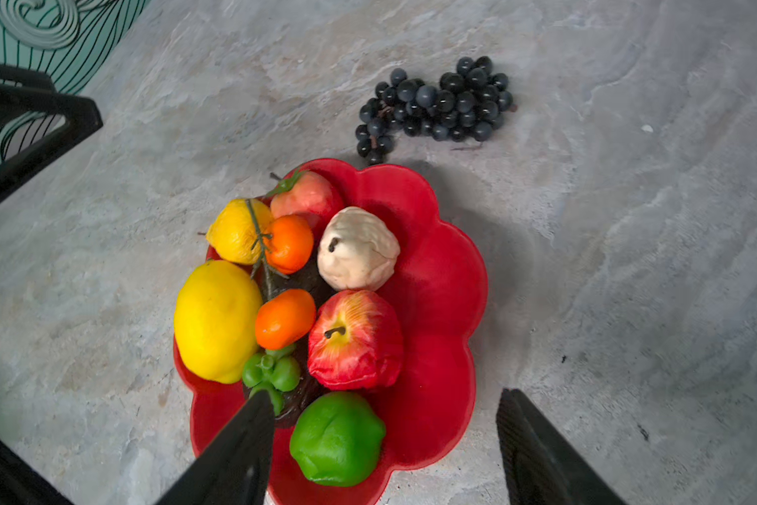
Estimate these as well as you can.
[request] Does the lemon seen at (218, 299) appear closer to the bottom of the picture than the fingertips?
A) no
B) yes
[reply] A
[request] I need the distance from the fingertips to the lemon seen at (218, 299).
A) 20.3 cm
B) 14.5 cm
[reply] A
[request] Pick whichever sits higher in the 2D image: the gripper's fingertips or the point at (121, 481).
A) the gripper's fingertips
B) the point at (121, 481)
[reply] A
